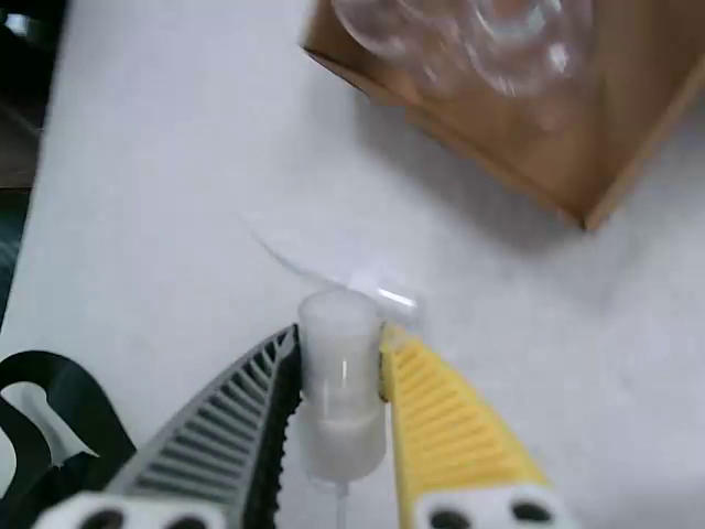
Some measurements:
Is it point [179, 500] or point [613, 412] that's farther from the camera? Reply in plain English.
Point [613, 412] is the farther one.
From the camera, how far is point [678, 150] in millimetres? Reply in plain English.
Close to 226 millimetres.
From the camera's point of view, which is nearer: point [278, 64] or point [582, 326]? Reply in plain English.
Point [582, 326] is in front.
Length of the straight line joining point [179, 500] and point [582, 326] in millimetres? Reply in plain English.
I'd say 226 millimetres.
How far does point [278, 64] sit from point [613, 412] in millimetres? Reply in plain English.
About 273 millimetres apart.
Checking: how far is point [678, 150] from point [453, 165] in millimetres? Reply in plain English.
~104 millimetres
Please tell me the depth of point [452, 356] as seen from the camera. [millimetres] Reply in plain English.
The depth is 284 millimetres.
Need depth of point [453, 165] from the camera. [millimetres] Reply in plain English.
Looks like 272 millimetres.
